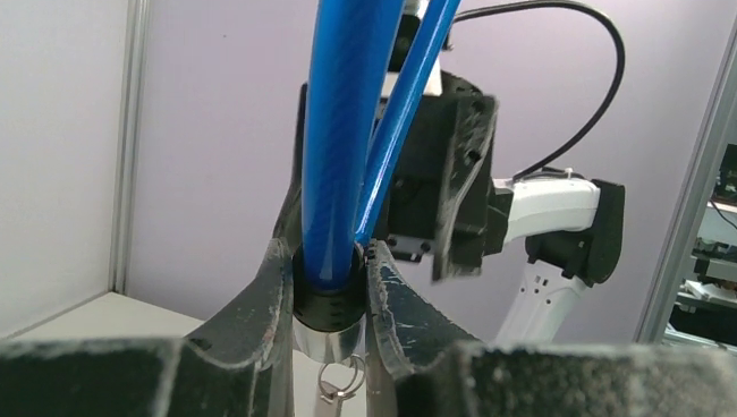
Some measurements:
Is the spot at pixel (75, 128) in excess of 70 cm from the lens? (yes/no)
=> yes
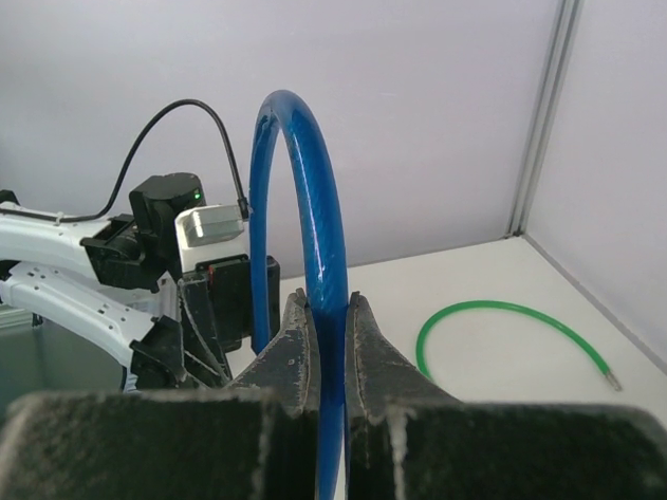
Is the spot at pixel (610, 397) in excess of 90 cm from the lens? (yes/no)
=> no
